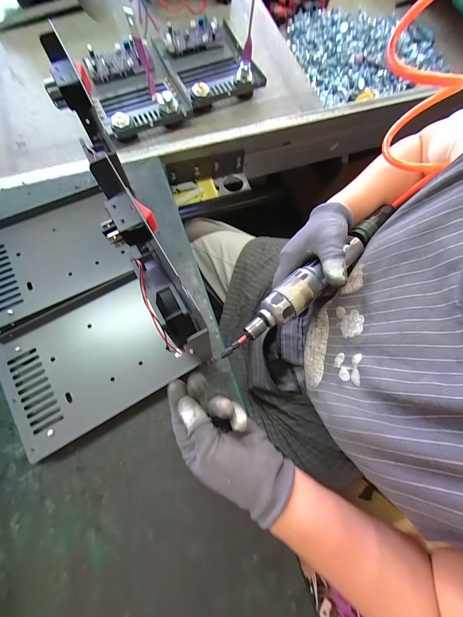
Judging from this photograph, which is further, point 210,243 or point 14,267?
point 210,243

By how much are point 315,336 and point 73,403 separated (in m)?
0.30

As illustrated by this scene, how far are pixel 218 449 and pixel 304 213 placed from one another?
0.88 metres

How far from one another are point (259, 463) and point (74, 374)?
0.24 meters

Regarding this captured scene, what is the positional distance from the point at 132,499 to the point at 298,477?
18.8cm

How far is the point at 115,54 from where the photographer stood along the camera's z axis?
17.54 inches

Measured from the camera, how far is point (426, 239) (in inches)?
8.98

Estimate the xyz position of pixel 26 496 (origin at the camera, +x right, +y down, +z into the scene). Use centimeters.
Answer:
(-22.6, 20.8, 28.1)

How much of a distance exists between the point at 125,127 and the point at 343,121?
0.40 metres

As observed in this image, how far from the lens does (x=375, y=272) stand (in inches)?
10.70

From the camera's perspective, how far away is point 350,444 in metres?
0.24

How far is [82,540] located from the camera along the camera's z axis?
274 mm

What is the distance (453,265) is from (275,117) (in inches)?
16.58

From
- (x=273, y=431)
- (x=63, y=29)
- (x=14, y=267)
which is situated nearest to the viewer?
(x=14, y=267)

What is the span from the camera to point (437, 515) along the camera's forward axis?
0.17 metres

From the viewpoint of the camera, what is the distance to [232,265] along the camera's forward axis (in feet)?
1.77

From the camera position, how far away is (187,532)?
28.1 cm

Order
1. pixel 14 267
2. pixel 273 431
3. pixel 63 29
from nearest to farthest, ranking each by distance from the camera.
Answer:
pixel 14 267 → pixel 273 431 → pixel 63 29

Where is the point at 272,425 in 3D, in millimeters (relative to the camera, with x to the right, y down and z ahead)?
(67, 194, 424)

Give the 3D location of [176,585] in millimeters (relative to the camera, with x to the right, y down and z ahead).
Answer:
(-58, 292, 268)

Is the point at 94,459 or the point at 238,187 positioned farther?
the point at 238,187

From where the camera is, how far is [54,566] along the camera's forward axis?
267 millimetres

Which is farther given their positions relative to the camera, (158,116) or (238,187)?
(238,187)
